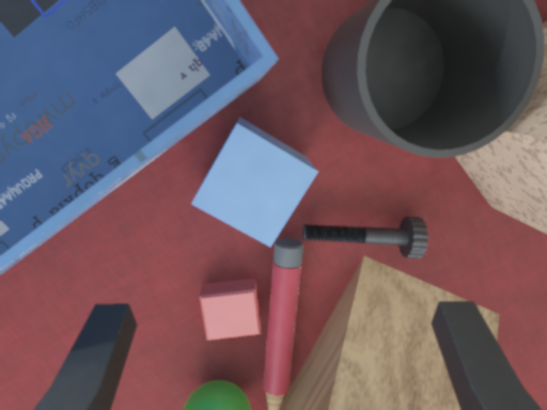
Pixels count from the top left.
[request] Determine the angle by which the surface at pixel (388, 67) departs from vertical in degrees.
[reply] about 90°
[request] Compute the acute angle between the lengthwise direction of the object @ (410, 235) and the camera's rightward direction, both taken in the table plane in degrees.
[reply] about 4°
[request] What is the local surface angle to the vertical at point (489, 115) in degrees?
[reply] about 0°
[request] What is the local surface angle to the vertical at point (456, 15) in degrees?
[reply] about 0°
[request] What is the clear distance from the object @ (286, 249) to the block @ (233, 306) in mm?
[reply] about 4 mm
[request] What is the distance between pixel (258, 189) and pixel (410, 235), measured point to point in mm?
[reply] about 95 mm
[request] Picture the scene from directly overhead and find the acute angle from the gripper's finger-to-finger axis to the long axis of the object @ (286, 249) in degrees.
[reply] about 85°
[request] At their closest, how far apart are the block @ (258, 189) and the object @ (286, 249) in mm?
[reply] about 12 mm
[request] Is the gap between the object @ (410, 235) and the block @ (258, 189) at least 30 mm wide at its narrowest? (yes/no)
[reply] no
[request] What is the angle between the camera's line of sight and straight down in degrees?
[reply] about 16°
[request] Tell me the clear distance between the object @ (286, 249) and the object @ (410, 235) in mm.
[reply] about 3 mm
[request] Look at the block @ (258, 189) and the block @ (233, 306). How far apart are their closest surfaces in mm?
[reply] about 38 mm
